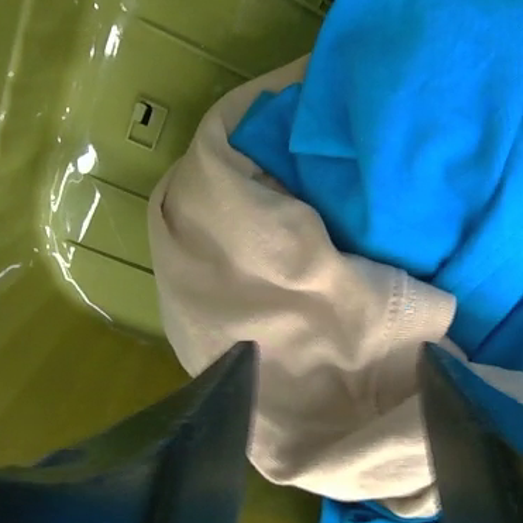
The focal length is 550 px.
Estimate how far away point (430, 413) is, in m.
0.13
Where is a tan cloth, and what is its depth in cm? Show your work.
Location: (250, 268)
Edges: (196, 137), (432, 512)
Span in pixels = √((432 − 196)² + (512 − 137)²) = 443 px
Real span ≈ 15.1 cm
Distance = focal length × real span ÷ span in pixels = 550 × 15.1 ÷ 443 = 18.7 cm
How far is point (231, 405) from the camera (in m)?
0.11
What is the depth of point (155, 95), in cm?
20.6
